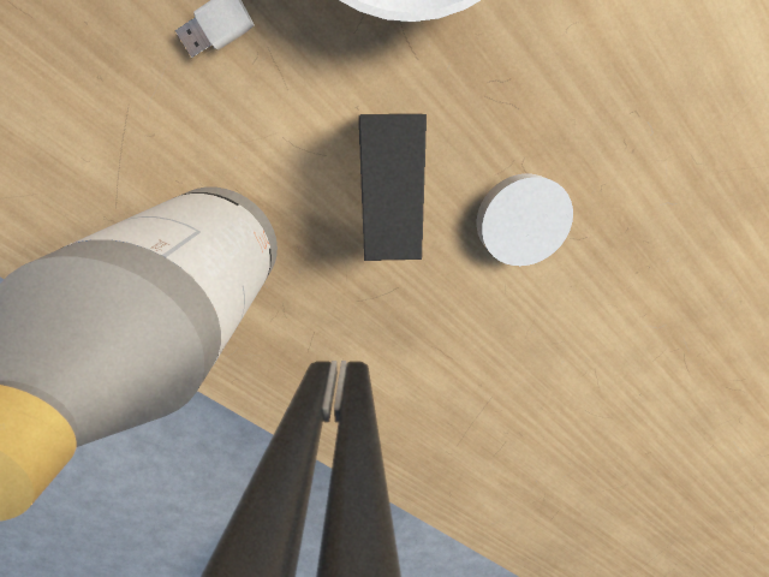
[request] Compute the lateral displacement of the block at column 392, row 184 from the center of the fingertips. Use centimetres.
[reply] Right by 1.5 cm.
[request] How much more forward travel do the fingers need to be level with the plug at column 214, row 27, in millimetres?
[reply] 132 mm.
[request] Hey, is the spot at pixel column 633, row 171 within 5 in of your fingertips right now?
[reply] No.
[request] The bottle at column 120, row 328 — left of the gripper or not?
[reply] Yes.
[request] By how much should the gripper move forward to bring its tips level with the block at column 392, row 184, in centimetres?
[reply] 9.8 cm.
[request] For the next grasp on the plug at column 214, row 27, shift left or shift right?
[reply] Left.
